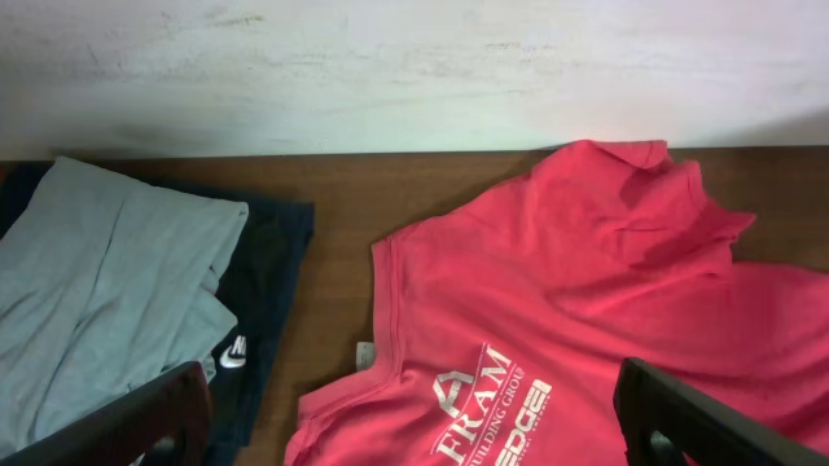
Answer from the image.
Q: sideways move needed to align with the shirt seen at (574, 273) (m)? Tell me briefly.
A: For the shirt seen at (574, 273): 0.15 meters right.
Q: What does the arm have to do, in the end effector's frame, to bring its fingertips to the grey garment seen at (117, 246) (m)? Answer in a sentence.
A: Shift 0.22 meters left, 0.07 meters down and 0.20 meters forward.
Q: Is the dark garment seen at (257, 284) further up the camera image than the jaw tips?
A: Yes.
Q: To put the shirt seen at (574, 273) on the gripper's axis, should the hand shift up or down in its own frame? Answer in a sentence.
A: In the gripper's frame, the vertical direction toward the shirt seen at (574, 273) is down.
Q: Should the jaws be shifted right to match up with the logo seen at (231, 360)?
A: no
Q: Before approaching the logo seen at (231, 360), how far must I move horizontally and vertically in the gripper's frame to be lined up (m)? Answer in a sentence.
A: To center the logo seen at (231, 360) on the tool axis, the gripper moves 0.14 meters left and 0.16 meters down.
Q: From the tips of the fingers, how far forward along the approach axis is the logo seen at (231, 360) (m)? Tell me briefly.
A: Looks like 0.17 meters.
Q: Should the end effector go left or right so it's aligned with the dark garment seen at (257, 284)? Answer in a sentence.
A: I'm going with left.
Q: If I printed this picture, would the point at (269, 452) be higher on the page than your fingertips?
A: No.
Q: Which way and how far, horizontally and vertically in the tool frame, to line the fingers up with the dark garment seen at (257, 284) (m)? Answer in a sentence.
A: Aligning the claw with the dark garment seen at (257, 284) in the gripper frame takes 0.13 meters left and 0.12 meters down.
